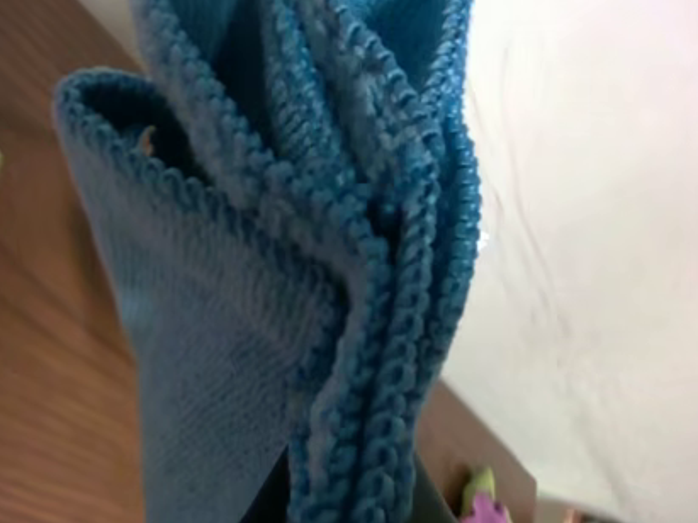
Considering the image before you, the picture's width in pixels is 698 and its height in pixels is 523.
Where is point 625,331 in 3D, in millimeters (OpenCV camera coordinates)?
(270, 69, 541)

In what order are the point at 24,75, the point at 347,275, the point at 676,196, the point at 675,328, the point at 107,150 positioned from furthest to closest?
1. the point at 675,328
2. the point at 676,196
3. the point at 24,75
4. the point at 107,150
5. the point at 347,275

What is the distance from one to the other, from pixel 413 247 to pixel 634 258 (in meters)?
0.419

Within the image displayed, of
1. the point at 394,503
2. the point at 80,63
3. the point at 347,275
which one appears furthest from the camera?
the point at 80,63

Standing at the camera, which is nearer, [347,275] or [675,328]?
[347,275]

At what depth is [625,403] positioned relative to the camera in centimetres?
69.9

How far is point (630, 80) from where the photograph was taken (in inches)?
11.84

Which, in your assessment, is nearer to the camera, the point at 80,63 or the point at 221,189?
the point at 221,189

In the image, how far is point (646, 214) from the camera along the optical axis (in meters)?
0.393

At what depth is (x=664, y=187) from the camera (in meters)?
0.366

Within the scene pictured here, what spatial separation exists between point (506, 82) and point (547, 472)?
3.106ft

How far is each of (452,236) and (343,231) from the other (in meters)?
0.017

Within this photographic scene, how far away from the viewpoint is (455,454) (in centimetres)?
70.9

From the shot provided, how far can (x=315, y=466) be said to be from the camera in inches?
2.65

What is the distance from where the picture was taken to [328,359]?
8.7 centimetres

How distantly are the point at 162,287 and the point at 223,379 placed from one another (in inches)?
0.92

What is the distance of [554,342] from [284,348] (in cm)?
54.5

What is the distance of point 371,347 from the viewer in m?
0.077

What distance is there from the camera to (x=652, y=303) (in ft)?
1.608

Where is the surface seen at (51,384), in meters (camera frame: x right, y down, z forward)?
(-0.144, 0.060, 0.266)

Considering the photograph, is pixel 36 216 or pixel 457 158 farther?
pixel 36 216

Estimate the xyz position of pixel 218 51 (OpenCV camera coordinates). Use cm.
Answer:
(-2.5, -4.1, 10.6)

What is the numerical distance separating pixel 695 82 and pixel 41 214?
0.346 metres
